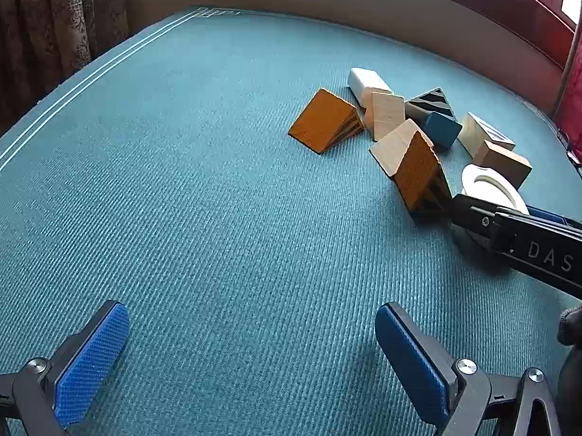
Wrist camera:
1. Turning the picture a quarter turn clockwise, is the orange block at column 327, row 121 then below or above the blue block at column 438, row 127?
Above.
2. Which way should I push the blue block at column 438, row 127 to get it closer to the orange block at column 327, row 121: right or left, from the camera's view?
Left.
